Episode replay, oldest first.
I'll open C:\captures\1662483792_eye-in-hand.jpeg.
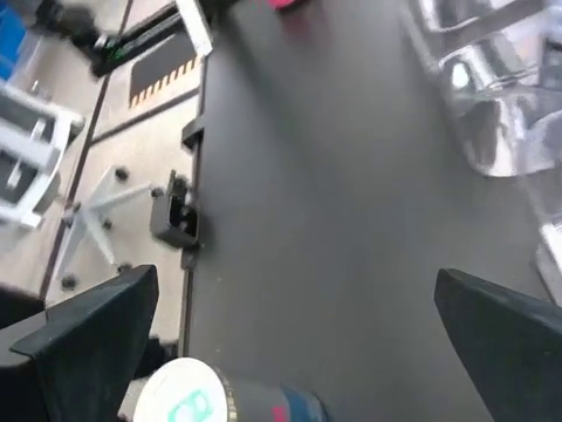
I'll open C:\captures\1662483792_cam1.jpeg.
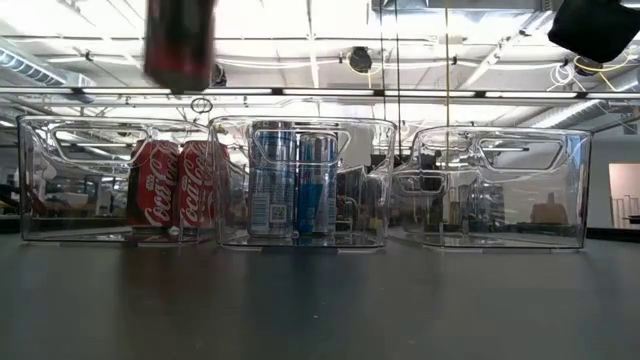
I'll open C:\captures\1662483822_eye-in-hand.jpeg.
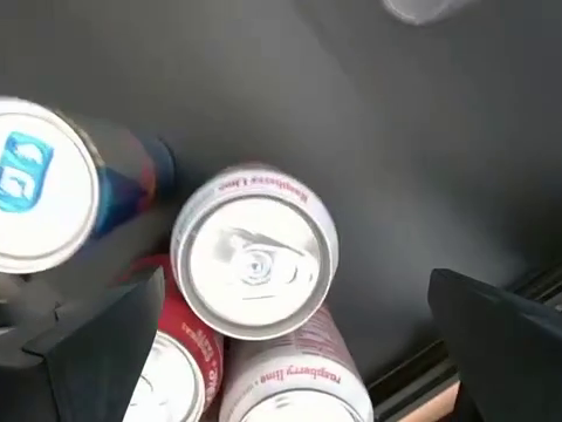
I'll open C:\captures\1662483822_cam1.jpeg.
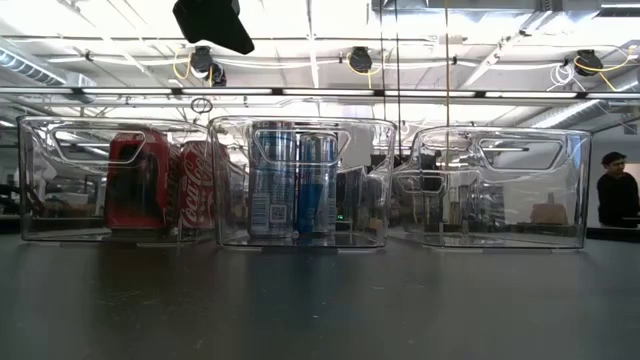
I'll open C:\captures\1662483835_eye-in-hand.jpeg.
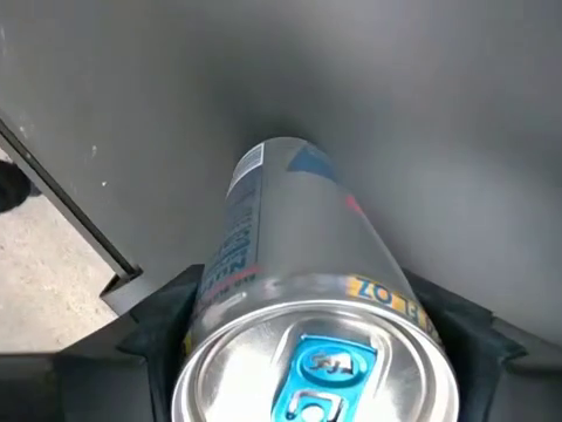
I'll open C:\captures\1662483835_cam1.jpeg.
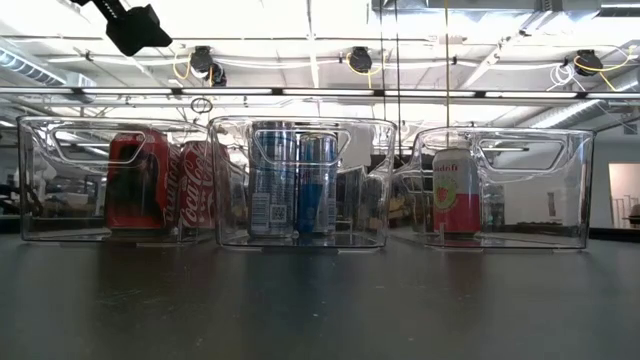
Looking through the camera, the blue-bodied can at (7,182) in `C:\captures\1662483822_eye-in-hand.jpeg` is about 11 centimetres away.
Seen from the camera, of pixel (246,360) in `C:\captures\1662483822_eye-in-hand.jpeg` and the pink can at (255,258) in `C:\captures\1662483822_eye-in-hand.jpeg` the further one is pixel (246,360) in `C:\captures\1662483822_eye-in-hand.jpeg`.
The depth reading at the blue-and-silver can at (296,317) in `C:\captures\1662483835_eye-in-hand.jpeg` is 7 centimetres.
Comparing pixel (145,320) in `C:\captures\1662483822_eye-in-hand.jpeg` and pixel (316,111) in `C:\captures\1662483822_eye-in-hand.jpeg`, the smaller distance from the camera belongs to pixel (145,320) in `C:\captures\1662483822_eye-in-hand.jpeg`.
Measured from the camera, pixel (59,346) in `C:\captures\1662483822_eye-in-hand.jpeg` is 6 centimetres away.
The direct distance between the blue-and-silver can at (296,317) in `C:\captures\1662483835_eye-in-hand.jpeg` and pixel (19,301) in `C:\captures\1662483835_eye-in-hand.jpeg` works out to 156 centimetres.
